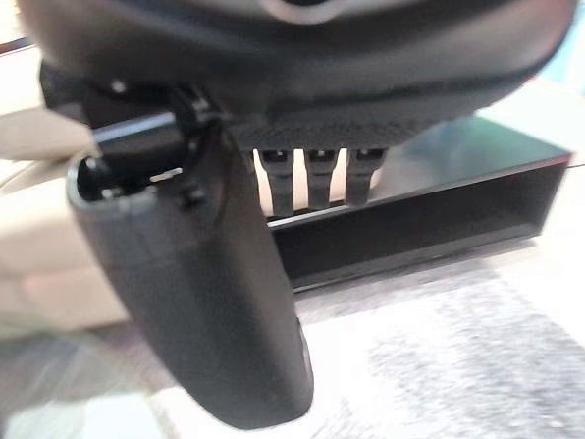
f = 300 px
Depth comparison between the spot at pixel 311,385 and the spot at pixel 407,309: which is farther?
the spot at pixel 407,309
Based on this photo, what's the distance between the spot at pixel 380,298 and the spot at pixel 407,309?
58 mm
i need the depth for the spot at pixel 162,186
46 mm
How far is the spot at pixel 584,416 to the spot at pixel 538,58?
549 mm
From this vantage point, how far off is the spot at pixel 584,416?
368 mm
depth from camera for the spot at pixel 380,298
604 mm
